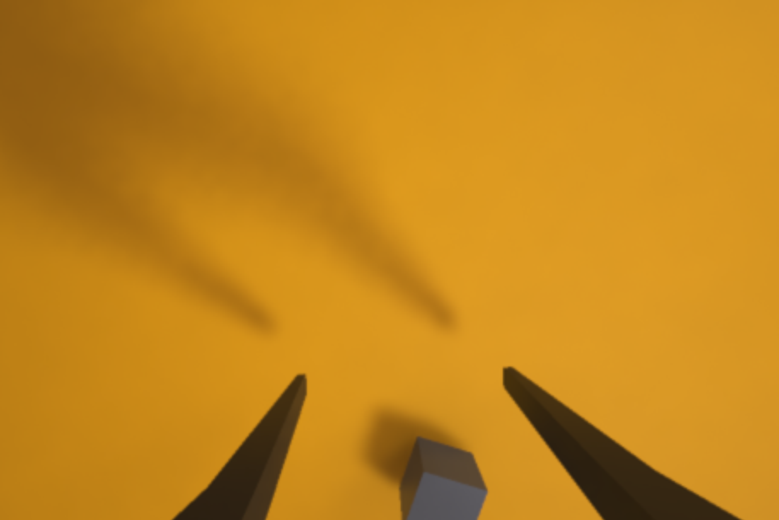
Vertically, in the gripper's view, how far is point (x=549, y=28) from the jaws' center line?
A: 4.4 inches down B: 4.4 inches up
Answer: B: 4.4 inches up
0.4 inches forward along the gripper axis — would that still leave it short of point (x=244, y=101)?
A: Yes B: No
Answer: A: Yes
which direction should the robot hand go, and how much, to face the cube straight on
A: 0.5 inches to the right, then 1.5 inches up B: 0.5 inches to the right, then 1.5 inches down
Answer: B: 0.5 inches to the right, then 1.5 inches down
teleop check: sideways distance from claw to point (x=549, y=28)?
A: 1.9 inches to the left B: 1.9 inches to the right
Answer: B: 1.9 inches to the right
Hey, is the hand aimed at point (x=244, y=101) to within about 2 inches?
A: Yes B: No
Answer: B: No
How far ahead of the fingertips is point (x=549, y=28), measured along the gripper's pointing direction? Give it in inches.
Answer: 0.8 inches
